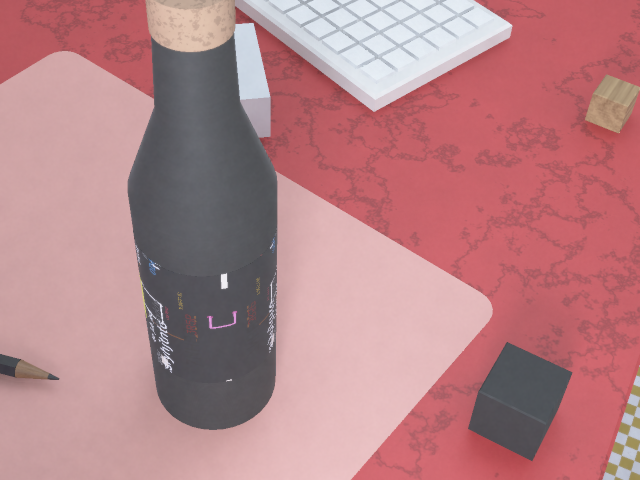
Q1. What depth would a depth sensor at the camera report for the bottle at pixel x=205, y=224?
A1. 381 mm

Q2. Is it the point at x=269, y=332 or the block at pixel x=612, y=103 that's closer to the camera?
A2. the point at x=269, y=332

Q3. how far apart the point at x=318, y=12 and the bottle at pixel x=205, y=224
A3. 349 mm

